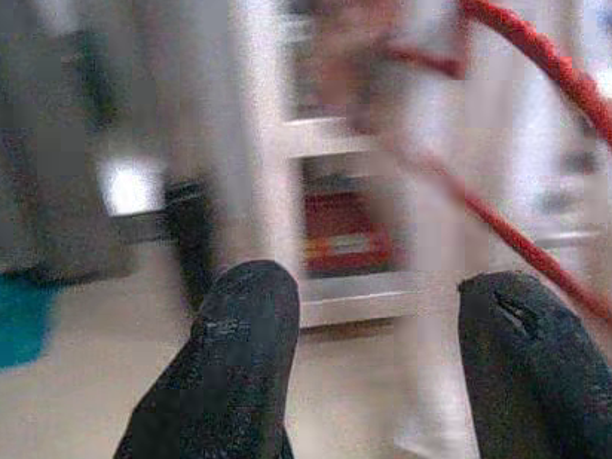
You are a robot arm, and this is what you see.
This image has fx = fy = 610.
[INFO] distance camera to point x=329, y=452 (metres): 0.959
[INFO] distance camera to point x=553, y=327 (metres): 0.073
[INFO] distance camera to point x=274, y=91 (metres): 0.895
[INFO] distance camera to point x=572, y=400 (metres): 0.064
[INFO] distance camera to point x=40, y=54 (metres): 1.015
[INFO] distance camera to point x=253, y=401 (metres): 0.065
